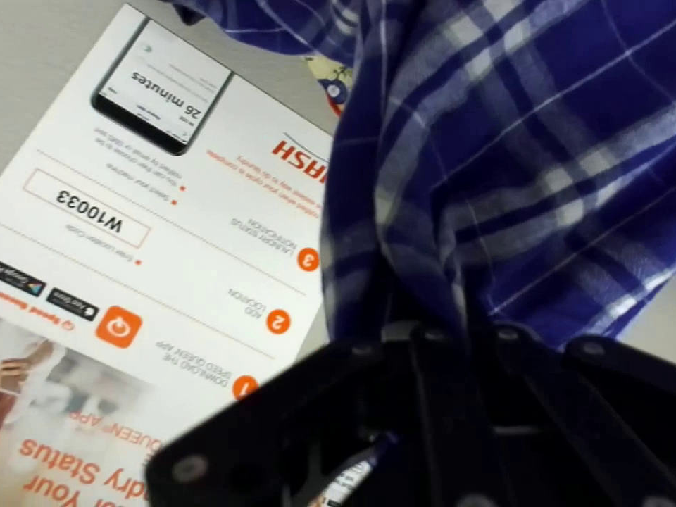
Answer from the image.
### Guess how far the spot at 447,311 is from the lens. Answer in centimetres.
14.2

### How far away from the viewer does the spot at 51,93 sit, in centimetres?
61.6

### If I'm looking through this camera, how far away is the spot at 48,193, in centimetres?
60.5

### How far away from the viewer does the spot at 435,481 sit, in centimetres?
7.4

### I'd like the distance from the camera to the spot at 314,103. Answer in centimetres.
72.2

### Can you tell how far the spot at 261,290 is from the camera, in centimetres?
68.0

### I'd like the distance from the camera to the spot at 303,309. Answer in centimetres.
69.7

